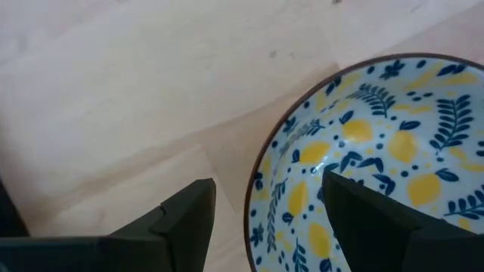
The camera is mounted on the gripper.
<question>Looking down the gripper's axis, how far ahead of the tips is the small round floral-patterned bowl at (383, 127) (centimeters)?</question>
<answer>Around 4.2 cm</answer>
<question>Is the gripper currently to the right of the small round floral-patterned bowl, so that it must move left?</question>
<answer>No</answer>
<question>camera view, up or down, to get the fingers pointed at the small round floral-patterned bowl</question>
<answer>Up</answer>
